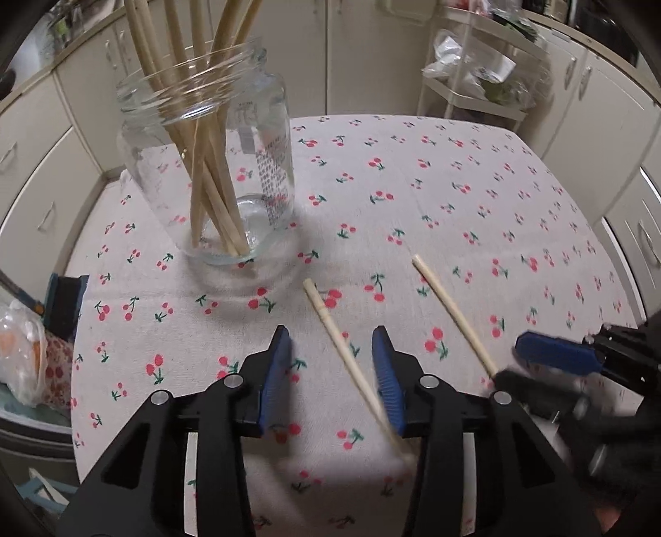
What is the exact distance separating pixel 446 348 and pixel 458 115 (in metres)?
0.869

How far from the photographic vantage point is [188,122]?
72mm

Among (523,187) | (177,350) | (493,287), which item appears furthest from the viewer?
(523,187)

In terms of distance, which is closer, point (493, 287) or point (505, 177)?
point (493, 287)

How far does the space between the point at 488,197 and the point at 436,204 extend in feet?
0.199

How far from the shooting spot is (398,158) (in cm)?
21.0

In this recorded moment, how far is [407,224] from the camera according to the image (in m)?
0.171

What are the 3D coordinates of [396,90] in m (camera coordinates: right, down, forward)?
(0.252, -0.671, 0.760)

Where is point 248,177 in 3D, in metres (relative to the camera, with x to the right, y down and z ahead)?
(-0.036, -0.041, 0.105)

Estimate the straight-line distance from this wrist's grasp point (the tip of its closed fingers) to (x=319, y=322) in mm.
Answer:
9

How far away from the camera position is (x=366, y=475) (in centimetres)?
9.3

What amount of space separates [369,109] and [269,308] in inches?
38.48

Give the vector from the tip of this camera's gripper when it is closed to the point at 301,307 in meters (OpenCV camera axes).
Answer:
(-0.015, -0.014, 0.009)

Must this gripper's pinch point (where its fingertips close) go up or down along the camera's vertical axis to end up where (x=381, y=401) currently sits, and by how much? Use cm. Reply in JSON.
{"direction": "down", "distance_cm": 3.1}

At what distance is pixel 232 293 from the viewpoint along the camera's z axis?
5.61 inches

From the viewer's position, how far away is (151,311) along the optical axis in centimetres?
13.2

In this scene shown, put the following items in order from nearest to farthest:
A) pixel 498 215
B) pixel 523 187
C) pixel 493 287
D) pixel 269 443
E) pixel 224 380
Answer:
1. pixel 224 380
2. pixel 269 443
3. pixel 493 287
4. pixel 498 215
5. pixel 523 187

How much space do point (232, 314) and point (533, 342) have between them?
175 mm

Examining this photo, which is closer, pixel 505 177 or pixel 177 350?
pixel 177 350

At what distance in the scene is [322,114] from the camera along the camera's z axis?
866mm

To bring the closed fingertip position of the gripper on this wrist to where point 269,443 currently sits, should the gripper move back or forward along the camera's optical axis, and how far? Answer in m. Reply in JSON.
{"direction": "back", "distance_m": 0.029}

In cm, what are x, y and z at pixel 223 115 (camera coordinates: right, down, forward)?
(-4.0, -5.8, 7.7)

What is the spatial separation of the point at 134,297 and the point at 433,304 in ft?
0.637

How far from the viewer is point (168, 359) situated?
11.8 cm

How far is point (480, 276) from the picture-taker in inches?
5.91

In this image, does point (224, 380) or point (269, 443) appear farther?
point (269, 443)

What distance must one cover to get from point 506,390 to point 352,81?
3.220ft
